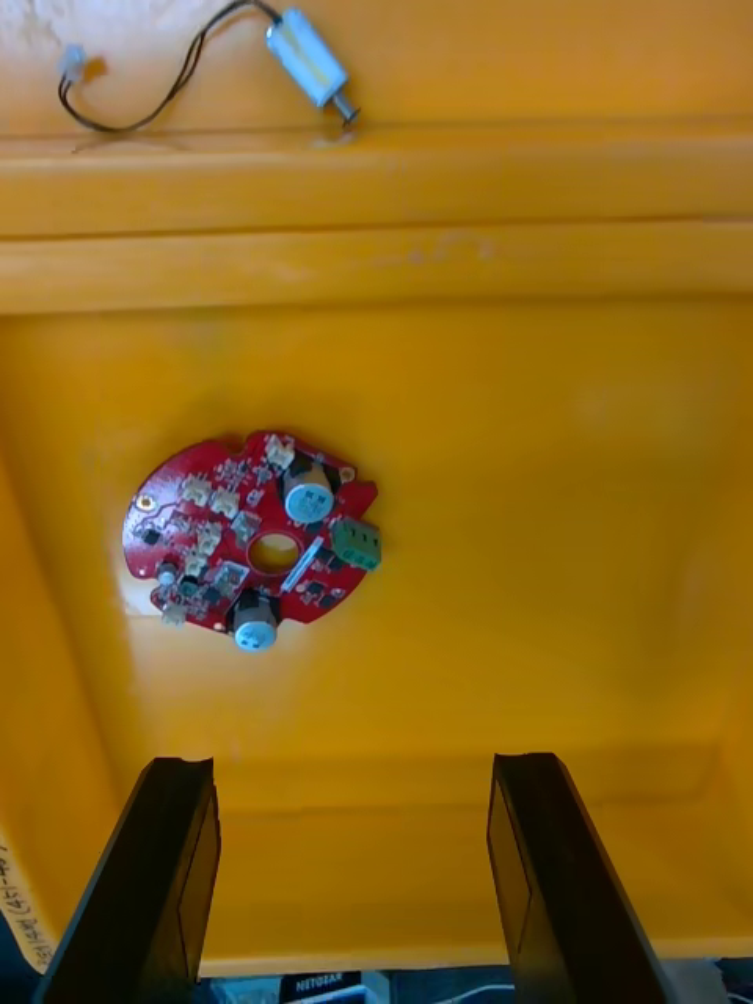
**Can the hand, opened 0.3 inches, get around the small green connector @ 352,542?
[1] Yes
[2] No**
[2] No

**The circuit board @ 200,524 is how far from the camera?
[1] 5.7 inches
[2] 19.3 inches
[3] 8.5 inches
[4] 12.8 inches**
[3] 8.5 inches

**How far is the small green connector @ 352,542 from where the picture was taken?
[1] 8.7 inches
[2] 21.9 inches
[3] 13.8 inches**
[1] 8.7 inches

